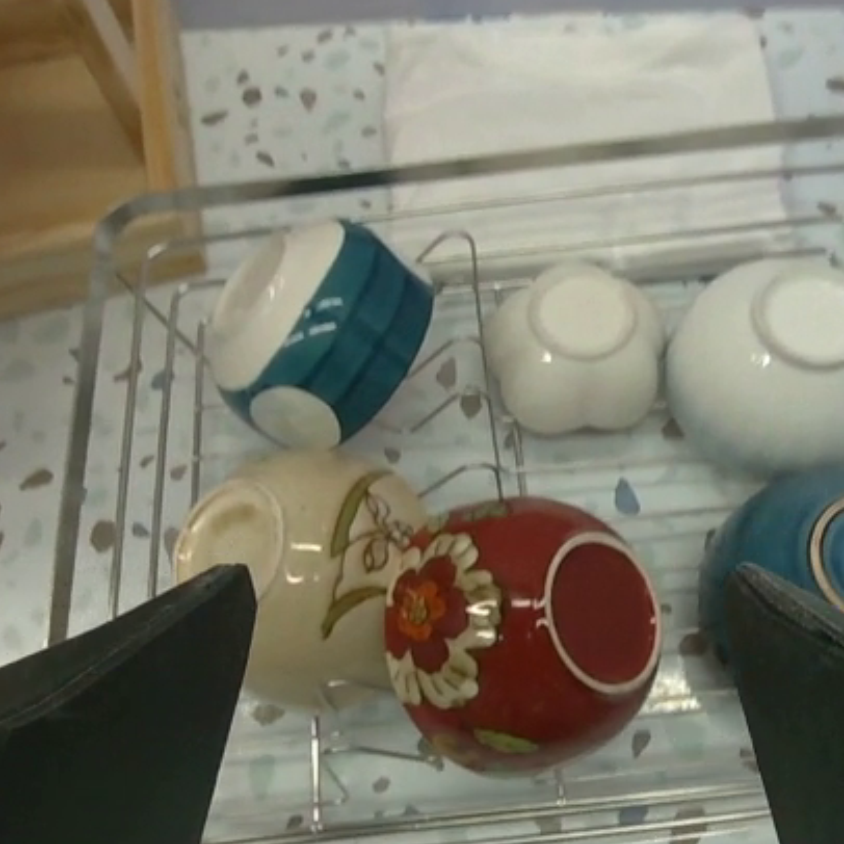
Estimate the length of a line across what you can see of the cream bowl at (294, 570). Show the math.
Actual size ≈ 10.3 cm
Edges: (262, 697), (325, 449)
Size in pixels = √((325 - 262)² + (697 - 449)²) = 256 px
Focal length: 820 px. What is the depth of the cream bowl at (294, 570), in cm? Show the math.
Depth = focal length · actual size / size in pixels = 820 · 10.3 / 256 = 33.0 cm
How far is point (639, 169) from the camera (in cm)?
49.9
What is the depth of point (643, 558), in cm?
42.4
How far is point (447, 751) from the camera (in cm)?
30.8
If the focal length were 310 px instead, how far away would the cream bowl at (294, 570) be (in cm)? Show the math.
Depth = focal length · actual size / size in pixels = 310 · 10.3 / 256 = 12.5 cm
